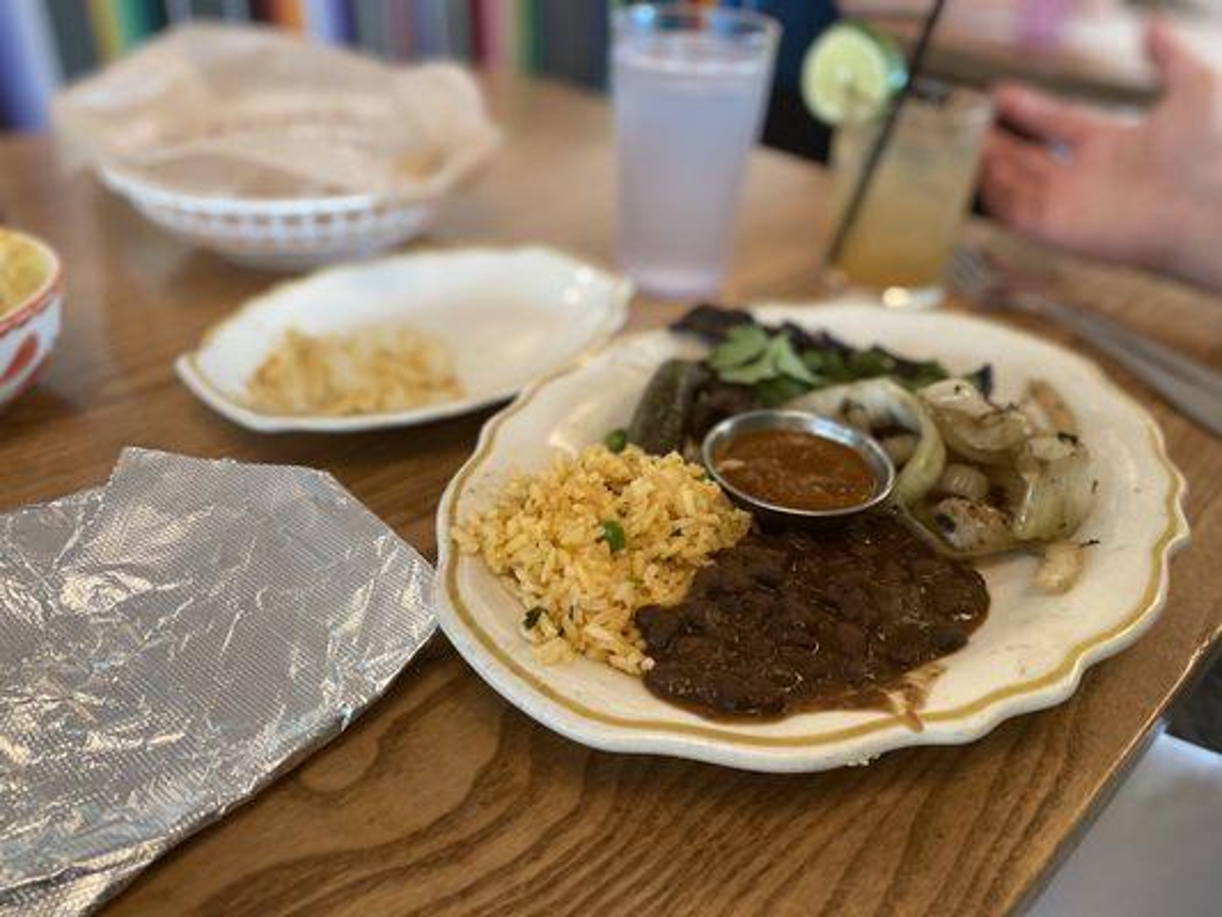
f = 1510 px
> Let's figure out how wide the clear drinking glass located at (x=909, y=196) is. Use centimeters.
7.3
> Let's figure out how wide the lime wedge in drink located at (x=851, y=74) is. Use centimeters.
5.0
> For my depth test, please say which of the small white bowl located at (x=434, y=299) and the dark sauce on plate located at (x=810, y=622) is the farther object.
small white bowl
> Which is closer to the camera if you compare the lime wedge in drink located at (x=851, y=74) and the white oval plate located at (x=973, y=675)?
white oval plate
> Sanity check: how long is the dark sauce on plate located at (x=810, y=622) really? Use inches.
4.7
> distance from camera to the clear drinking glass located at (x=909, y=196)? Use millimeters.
787
